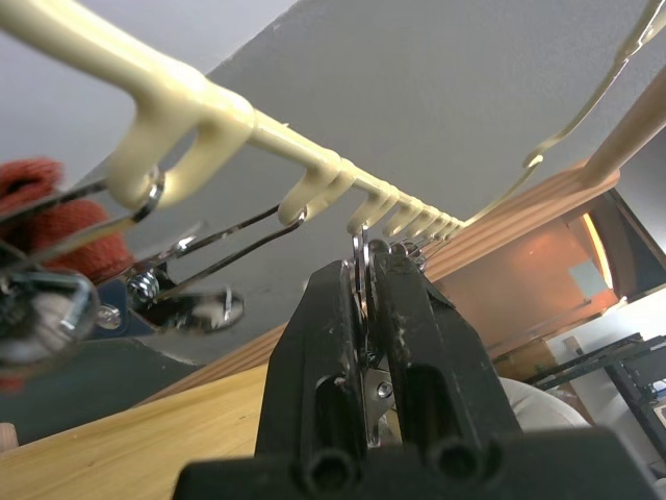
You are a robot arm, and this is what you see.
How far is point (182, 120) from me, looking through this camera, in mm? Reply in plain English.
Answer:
Point (182, 120) sits 65 mm from the camera.
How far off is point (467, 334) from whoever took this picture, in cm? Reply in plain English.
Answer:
The distance between the lens and point (467, 334) is 6.9 cm.
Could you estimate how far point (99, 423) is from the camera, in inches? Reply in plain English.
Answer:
The camera sees point (99, 423) at a depth of 11.8 in.
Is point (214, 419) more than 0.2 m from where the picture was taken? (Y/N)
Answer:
Y
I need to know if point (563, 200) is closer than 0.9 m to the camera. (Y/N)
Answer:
Y
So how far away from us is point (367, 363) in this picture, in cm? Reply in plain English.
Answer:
The z-distance from the camera to point (367, 363) is 8.3 cm.
